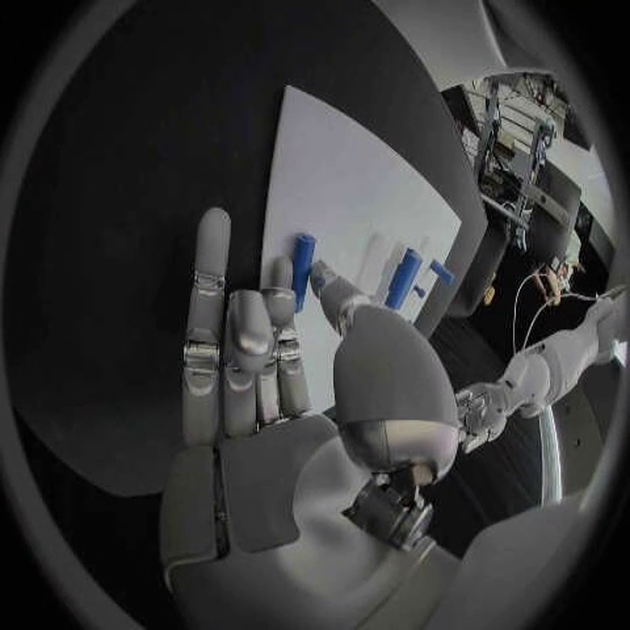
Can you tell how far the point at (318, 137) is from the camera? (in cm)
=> 9.1 centimetres from the camera.
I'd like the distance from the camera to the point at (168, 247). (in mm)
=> 86 millimetres from the camera.
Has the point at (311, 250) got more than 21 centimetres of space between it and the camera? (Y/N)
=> N
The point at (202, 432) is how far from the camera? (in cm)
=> The point at (202, 432) sits about 6.9 centimetres away.
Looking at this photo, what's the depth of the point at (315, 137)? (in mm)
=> That's 90 millimetres.
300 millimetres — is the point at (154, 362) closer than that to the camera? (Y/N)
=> Y
